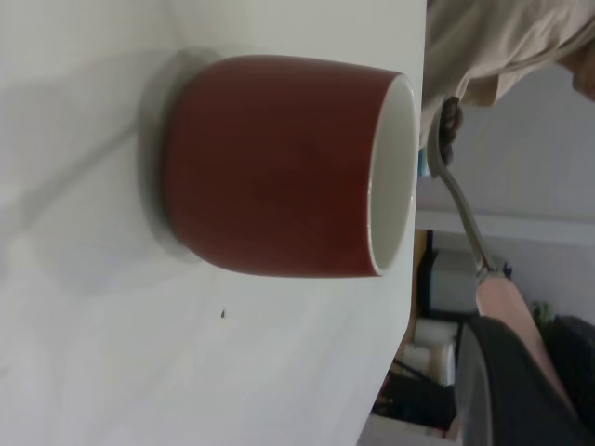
How far does the spot at (163, 29) lie from the point of view of this shot?
Answer: Relative to the camera, the spot at (163, 29) sits at a depth of 221 millimeters.
What's the range from the camera to the red cup located at (280, 167)?
Answer: The red cup located at (280, 167) appears at a camera distance of 196 millimeters.
From this vantage point, how far off is the spot at (1, 318)?
Answer: The spot at (1, 318) is at a depth of 167 millimeters.
